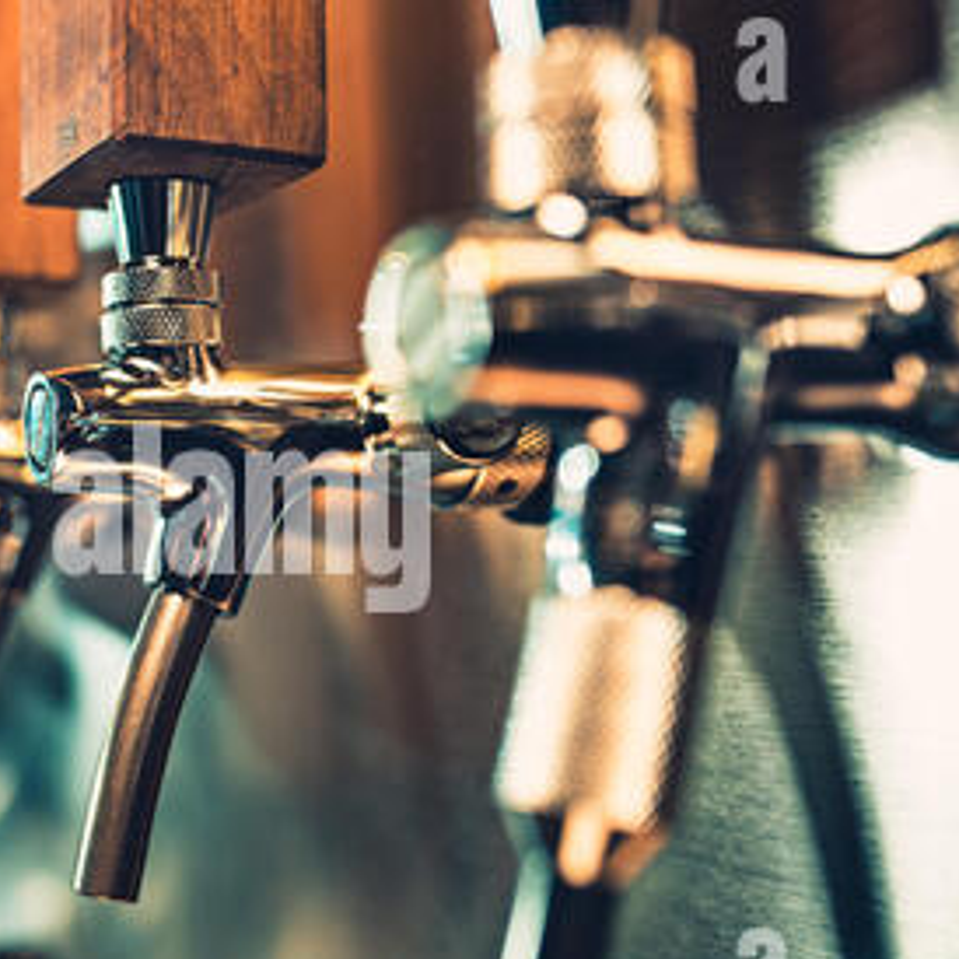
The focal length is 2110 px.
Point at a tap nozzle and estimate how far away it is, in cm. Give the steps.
Pixel: (141, 747)
Edge pixels: (99, 897), (183, 596)
Span in pixels = √((183 − 99)² + (897 − 596)²) = 313 px
Actual span ≈ 6.7 cm
Depth = focal length × actual span ÷ span in pixels = 2110 × 6.7 ÷ 313 = 45.2 cm
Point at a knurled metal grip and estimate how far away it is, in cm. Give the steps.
Pixel: (159, 309)
Edge pixels: (99, 320), (218, 302)
Span in pixels = √((218 − 99)² + (320 − 302)²) = 120 px
Actual span ≈ 2.7 cm
Depth = focal length × actual span ÷ span in pixels = 2110 × 2.7 ÷ 120 = 47.5 cm
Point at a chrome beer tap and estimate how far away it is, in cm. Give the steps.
Pixel: (208, 495)
Edge pixels: (131, 901), (208, 187)
Span in pixels = √((208 − 131)² + (901 − 187)²) = 718 px
Actual span ≈ 16.0 cm
Depth = focal length × actual span ÷ span in pixels = 2110 × 16.0 ÷ 718 = 47.0 cm
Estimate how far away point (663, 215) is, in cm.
35.4
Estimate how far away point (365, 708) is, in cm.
65.1
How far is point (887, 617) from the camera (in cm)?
47.8
